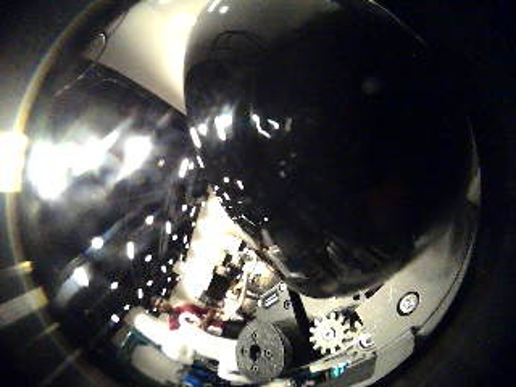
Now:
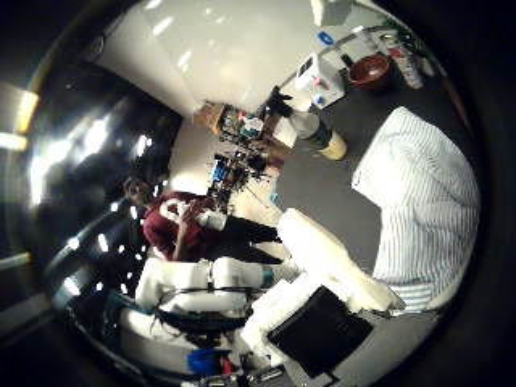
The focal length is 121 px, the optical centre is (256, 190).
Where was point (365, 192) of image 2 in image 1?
out of view
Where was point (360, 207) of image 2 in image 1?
out of view
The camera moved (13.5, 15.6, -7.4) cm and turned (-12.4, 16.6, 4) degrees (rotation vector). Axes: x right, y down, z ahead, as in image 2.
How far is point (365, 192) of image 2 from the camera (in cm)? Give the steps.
In image 1: out of view, so can't triangulate
Estimated depth ~ 24.1 cm
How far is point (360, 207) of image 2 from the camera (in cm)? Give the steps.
In image 1: out of view, so can't triangulate
Estimated depth ~ 25.5 cm
